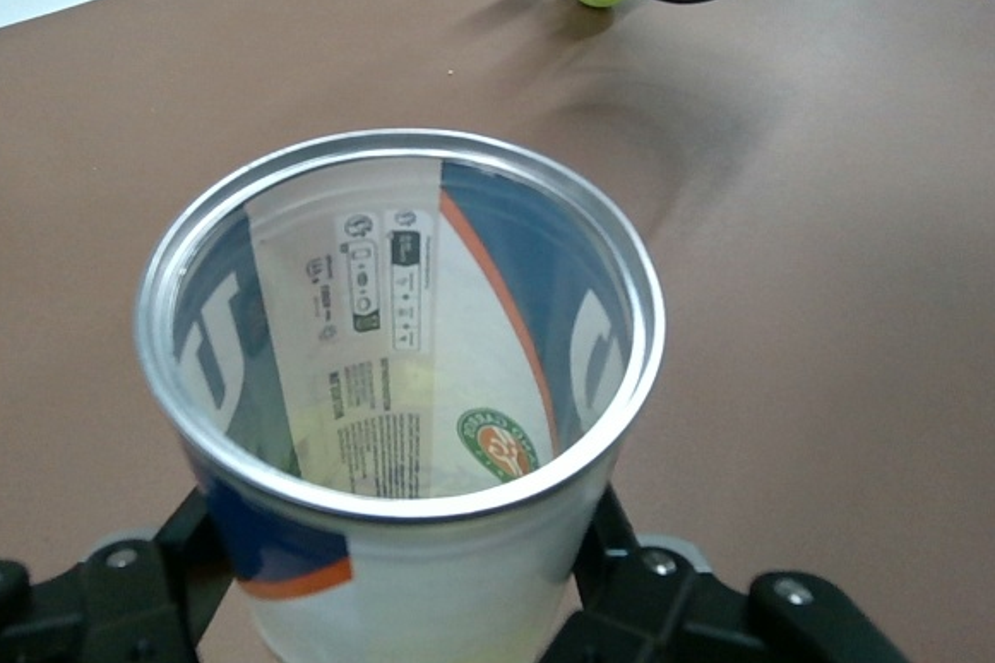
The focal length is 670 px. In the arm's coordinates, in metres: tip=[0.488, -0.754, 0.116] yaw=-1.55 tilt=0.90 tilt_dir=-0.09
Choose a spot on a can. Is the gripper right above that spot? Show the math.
Can: at (399, 329)
Spot straight below the gripper: (387, 650)
Error right in the image ≈ -0.007 m
Error up in the image ≈ 0.023 m
Image right, in the arm's axes = (cos(yaw), sin(yaw)) = (cos(-1.55), sin(-1.55)) = (0.021, -1.000)
Image up, in the arm's axes = (-sin(yaw), cos(yaw)) = (1.000, 0.021)
Move = error right × image right + error up × image up = -0.007 × (0.021, -1.000) + 0.023 × (1.000, 0.021) = (0.023, 0.007) m
Goal = tip + move = (0.488, -0.754) + (0.023, 0.007) = (0.511, -0.747) m
Length of the move = √(0.023² + 0.007²) = 0.024 m
Lined up (within 0.02 m)? 0.024 ≥ 0.02, so no
